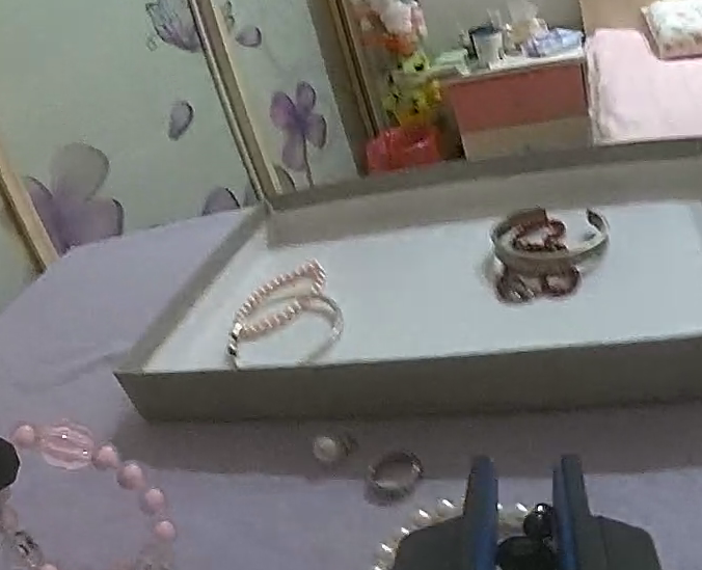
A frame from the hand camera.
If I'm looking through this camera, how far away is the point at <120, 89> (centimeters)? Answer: 128.8 centimeters
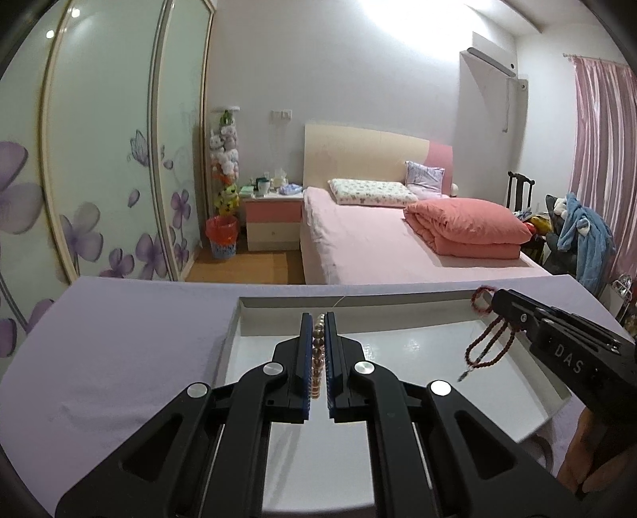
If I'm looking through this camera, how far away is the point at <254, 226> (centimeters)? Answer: 184.6 centimeters
